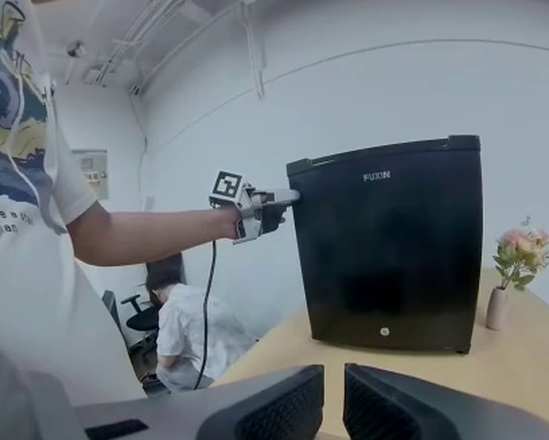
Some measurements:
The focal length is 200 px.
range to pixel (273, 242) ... 58 inches
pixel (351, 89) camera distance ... 44 inches
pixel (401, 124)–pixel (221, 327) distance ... 59 inches
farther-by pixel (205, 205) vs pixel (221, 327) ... 32 inches
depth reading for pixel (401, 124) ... 38 inches
